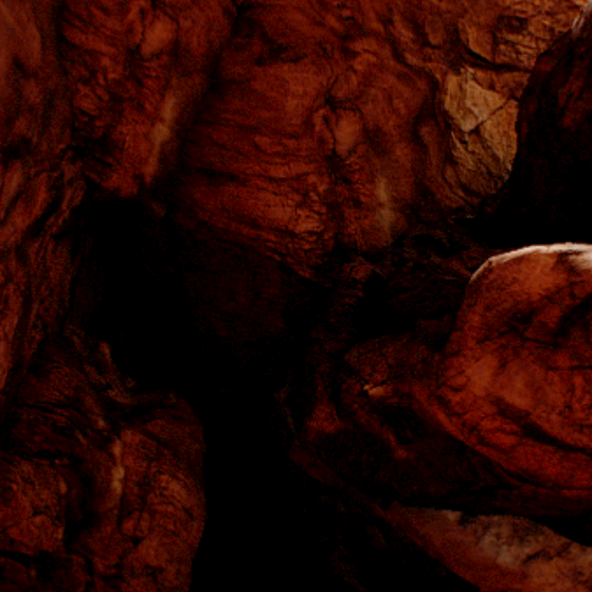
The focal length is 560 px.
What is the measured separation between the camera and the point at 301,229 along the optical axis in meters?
14.4

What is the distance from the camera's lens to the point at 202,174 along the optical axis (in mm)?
15074

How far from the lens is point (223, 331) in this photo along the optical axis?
1599 cm

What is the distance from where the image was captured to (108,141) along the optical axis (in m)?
13.8

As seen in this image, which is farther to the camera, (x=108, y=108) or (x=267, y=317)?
(x=267, y=317)

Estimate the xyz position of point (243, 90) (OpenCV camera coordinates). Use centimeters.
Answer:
(-132, -512, 1421)

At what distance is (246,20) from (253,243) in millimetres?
5463

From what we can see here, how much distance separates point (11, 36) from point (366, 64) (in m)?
7.96

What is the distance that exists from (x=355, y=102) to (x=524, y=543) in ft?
36.4

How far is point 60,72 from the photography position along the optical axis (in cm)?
1223

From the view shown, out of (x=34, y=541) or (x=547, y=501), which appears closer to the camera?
(x=547, y=501)

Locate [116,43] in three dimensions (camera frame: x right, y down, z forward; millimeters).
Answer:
(-4054, -5700, 12858)

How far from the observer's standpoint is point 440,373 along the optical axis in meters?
8.30

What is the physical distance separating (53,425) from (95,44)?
8.65 meters

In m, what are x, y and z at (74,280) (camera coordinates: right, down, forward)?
(-6.63, -0.45, 16.82)

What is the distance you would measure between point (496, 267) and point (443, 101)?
9.32 m

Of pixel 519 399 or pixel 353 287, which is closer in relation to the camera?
pixel 519 399

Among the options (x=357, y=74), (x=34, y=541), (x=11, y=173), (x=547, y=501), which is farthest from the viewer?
(x=357, y=74)

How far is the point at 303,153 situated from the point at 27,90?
621 cm

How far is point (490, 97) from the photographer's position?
630 inches

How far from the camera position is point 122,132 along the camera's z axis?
546 inches

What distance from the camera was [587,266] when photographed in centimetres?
679

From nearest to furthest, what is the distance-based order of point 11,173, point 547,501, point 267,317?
point 547,501, point 11,173, point 267,317
